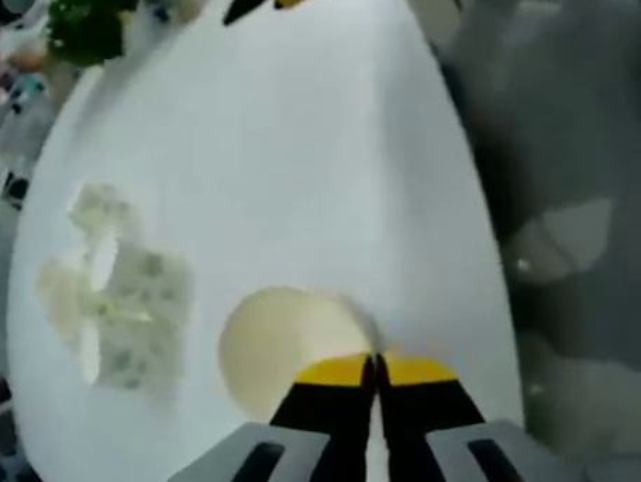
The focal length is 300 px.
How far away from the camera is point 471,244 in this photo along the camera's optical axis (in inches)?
7.28

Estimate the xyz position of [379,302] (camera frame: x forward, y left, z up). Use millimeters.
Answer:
(195, -39, -41)

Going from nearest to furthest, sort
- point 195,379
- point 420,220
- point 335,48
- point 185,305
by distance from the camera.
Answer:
point 420,220 → point 195,379 → point 185,305 → point 335,48

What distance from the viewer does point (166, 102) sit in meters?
0.375

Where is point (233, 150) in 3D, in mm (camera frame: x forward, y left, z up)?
(284, 90, 89)

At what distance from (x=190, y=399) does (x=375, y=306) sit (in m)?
0.181

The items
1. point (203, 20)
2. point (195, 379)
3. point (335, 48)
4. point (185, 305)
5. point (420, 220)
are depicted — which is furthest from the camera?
point (203, 20)

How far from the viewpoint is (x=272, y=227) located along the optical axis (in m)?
0.240

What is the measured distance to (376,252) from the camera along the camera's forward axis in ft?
0.675

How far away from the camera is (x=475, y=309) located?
172 mm

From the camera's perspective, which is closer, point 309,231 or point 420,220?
point 420,220

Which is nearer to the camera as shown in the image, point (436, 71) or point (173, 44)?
point (436, 71)

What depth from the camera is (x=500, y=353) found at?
158mm

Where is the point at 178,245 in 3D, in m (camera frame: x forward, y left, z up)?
(0.270, 0.140, -0.006)

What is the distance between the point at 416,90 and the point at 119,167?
412 millimetres

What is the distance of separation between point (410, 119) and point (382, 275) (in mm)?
134

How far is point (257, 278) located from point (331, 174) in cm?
10.1

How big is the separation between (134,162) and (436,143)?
0.379 m

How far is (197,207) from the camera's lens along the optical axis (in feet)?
0.904

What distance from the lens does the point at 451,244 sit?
0.190m

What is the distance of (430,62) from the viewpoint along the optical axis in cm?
24.4

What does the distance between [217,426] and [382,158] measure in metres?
0.258

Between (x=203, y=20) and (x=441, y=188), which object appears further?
(x=203, y=20)
